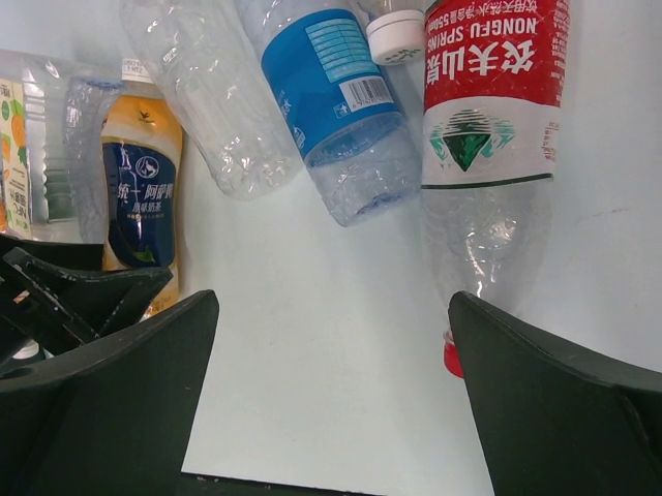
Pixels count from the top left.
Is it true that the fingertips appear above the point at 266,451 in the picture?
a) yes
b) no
a) yes
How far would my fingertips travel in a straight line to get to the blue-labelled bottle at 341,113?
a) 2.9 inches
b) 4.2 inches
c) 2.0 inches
b) 4.2 inches
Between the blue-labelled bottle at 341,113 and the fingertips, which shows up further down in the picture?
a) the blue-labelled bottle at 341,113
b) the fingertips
b) the fingertips
